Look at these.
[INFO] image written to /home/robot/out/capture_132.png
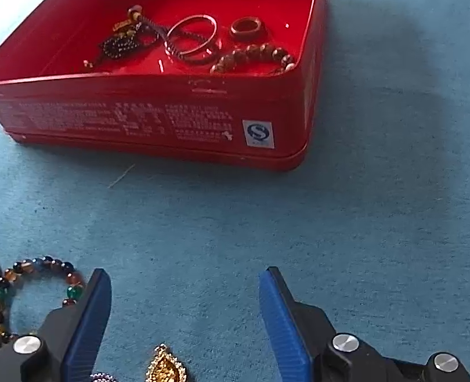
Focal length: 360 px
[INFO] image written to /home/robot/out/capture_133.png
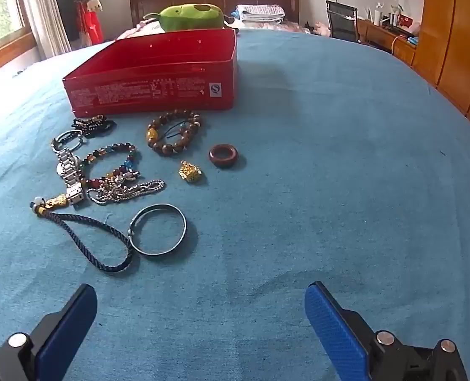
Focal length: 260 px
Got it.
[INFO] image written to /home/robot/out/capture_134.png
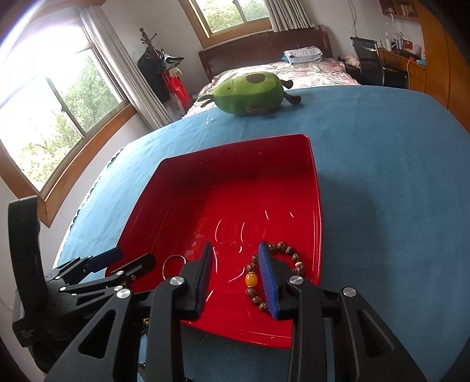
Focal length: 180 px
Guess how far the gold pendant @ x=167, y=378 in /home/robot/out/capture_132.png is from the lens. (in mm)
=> 146
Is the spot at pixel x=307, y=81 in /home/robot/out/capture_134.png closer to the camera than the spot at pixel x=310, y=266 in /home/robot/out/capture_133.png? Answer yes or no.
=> no
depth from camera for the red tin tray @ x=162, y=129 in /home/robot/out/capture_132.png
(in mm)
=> 195
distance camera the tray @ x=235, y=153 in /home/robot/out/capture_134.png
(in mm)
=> 261
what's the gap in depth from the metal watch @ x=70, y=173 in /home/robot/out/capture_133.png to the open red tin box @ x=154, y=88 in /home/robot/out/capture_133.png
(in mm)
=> 66
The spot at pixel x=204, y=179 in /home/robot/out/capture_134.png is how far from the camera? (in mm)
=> 318
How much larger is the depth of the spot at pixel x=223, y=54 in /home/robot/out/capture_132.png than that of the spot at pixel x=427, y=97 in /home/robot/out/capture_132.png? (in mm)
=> 56
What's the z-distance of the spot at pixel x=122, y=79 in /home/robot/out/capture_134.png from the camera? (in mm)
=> 1252
